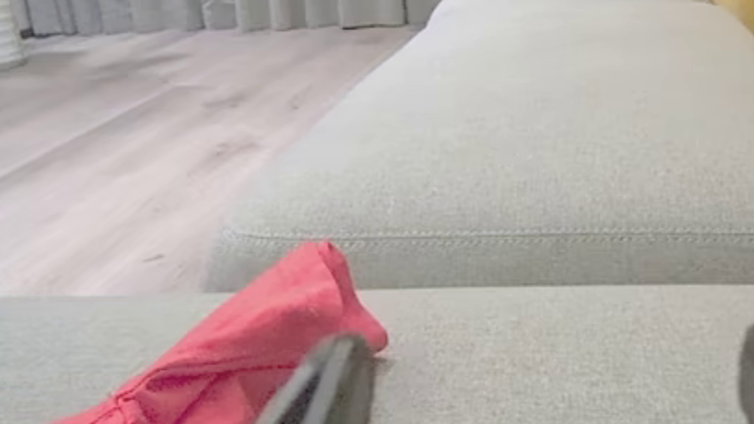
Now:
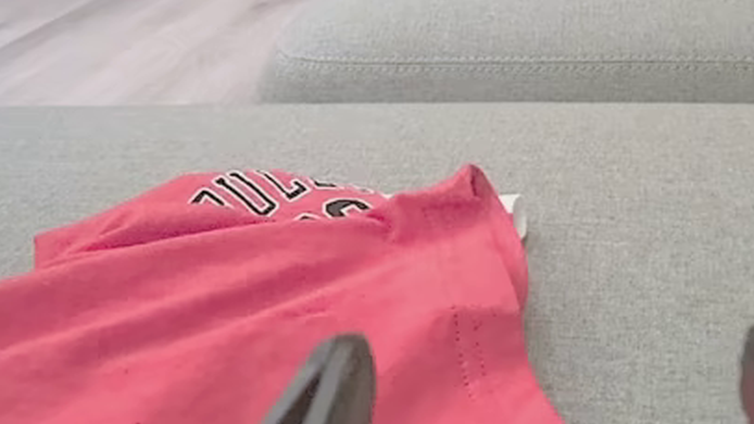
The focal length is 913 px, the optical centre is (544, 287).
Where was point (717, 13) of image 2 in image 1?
[649, 186]
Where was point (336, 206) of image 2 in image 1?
out of view
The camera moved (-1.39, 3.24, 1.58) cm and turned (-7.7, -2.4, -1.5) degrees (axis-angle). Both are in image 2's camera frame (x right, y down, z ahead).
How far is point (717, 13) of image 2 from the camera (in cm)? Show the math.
Match in image 1: (649, 186)
Lens distortion: small
Without the rotation = (649, 186) rotated by (7.7, 2.4, 1.5) degrees = (695, 62)
Parallax in y = 62 - 13 = 49 px
Pixels from centre = 62 - 287 = -225 px
Depth = (focal length * move down - pixels from centre * move ahead) / parallax = (913 * 3.24 - (-225) * 1.58) / 49 = (2958.12 - (-355.5)) / 49 = 3313.62 / 49 = 67.6 cm
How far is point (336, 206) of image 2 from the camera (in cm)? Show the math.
Match in image 1: out of view, so can't triangulate
Depth by eye ~ 29.4 cm
